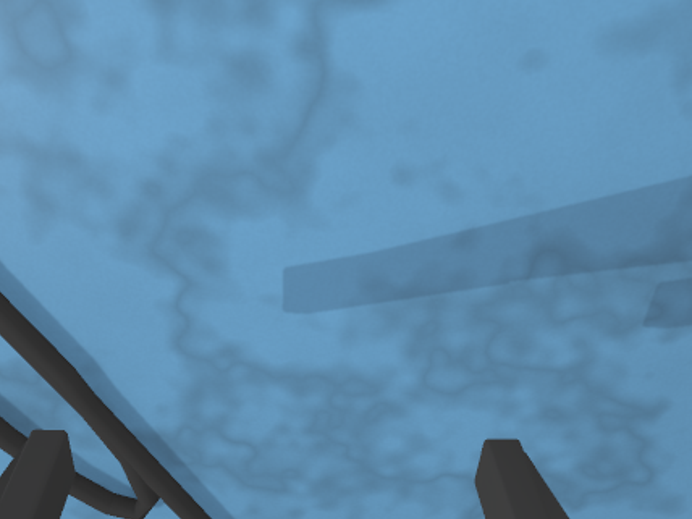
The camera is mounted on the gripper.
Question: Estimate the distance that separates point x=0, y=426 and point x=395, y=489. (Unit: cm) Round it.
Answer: ~9 centimeters.

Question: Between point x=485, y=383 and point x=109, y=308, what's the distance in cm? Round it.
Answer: ~8 centimeters.

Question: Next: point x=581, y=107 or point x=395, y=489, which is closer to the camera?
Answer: Point x=581, y=107.

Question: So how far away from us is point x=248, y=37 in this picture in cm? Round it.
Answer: ~11 centimeters.

